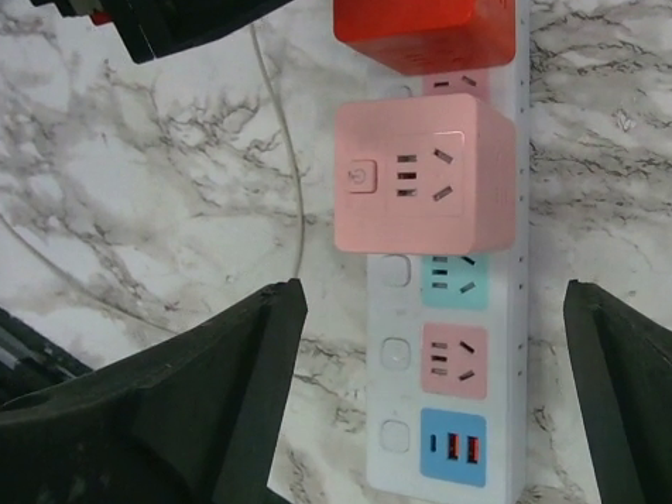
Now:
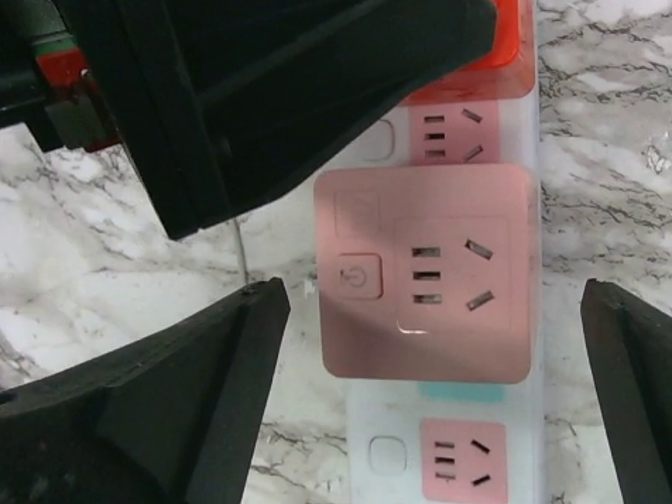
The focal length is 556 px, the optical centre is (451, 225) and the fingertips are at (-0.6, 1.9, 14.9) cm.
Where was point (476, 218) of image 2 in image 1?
[442, 133]
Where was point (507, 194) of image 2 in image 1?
[464, 114]
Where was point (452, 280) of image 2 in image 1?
[424, 178]
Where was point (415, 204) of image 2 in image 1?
[401, 123]
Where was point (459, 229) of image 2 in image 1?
[430, 141]
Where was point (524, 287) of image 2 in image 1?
[474, 184]
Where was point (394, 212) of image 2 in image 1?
[387, 130]
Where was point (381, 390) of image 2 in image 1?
[393, 297]
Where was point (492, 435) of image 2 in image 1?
[476, 338]
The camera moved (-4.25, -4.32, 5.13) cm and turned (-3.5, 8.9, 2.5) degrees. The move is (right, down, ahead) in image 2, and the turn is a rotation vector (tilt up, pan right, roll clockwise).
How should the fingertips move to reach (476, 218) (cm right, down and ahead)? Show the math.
In image 1: (442, 133)
Lens distortion: small
With the camera's turn undone = (442, 133) rotated by (3.5, -8.9, -2.5) degrees = (349, 98)
Parallax in x = 349 - 476 = -127 px
Pixels from centre = 349 - 451 = -102 px
Depth = (focal length × move right - pixels from centre × move ahead) / parallax = (556 × (-4.25) - (-102) × 5.13) / (-127) = (-2363 - (-523.26)) / (-127) = -1839.74 / (-127) = 14.5 cm
Right of the camera = (x - centre x) × depth / focal length = (476 - 451) × 14.5 / 556 = 0.7 cm
Down from the camera = (y - centre y) × depth / focal length = (218 - 225) × 14.5 / 556 = -0.2 cm
From the fingertips = (right, down, depth) - fingertips = (0.7, -0.2, 14.5) - (-0.6, 1.9, 14.9) = (1.3, -2.1, -0.4) cm
If I closed now, would that point be between the fingertips? maybe
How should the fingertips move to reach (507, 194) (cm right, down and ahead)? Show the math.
In image 1: (464, 114)
Lens distortion: small
With the camera's turn undone = (464, 114) rotated by (3.5, -8.9, -2.5) degrees = (371, 78)
Parallax in x = 371 - 507 = -136 px
Pixels from centre = 371 - 451 = -80 px
Depth = (focal length × move right - pixels from centre × move ahead) / parallax = (556 × (-4.25) - (-80) × 5.13) / (-136) = (-2363 - (-410.4)) / (-136) = -1952.6 / (-136) = 14.4 cm
Right of the camera = (x - centre x) × depth / focal length = (507 - 451) × 14.4 / 556 = 1.5 cm
Down from the camera = (y - centre y) × depth / focal length = (194 - 225) × 14.4 / 556 = -0.8 cm
From the fingertips = (right, down, depth) - fingertips = (1.5, -0.8, 14.4) - (-0.6, 1.9, 14.9) = (2.1, -2.7, -0.5) cm
If I closed now, would that point be between the fingertips? no
